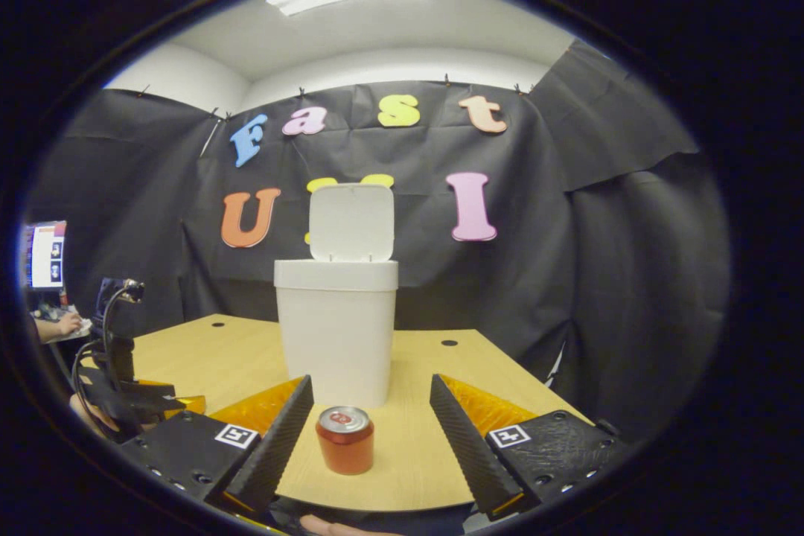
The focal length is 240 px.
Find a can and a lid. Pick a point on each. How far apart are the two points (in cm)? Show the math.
Can: at (344, 425), depth ≈ 21.2 cm
Lid: at (351, 207), depth ≈ 52.0 cm
Gap in the image plane ≈ 36.8 cm
Depth gap = 52.0 - 21.2 = 30.8 cm
Straight-line distance = sqrt(gap in the image plane^2 + depth gap^2) = sqrt(36.8^2 + 30.8^2) = 48.0 cm
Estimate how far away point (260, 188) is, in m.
0.942
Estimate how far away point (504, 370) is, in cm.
49.5
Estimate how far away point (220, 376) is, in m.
0.430
